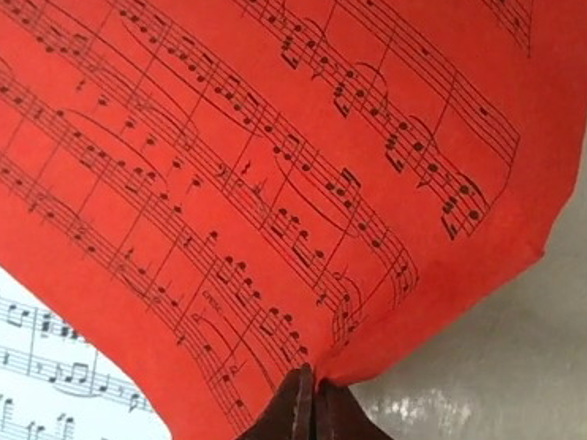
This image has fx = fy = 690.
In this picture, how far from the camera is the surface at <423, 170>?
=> roughly 175 mm
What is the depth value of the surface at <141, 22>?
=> roughly 187 mm
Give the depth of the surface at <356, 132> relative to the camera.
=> roughly 178 mm
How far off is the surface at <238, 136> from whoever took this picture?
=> roughly 186 mm
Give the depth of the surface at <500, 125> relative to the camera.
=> roughly 170 mm
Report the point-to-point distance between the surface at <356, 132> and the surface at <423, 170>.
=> roughly 20 mm
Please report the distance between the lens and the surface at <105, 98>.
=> roughly 193 mm
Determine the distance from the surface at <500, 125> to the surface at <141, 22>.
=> roughly 99 mm
